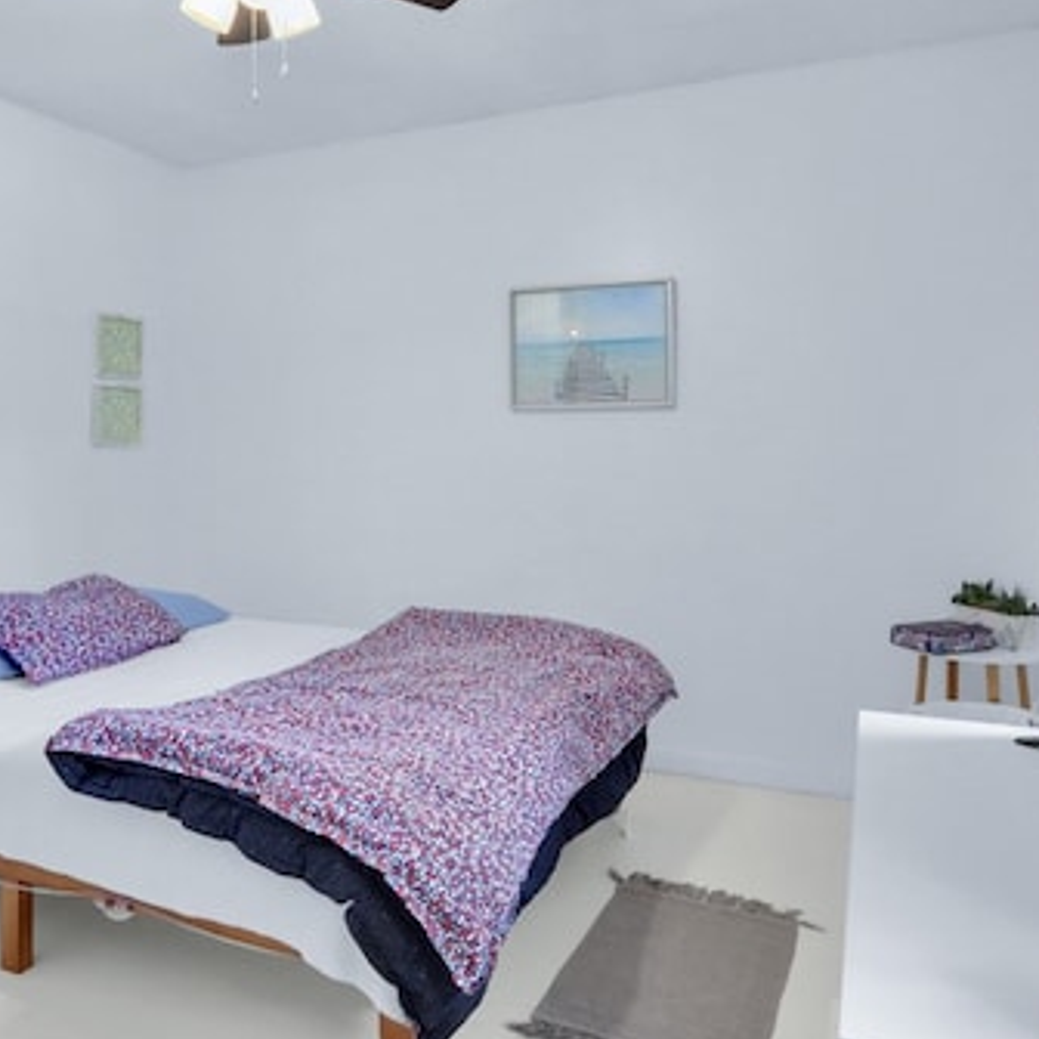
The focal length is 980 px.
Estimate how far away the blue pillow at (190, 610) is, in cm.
369.9
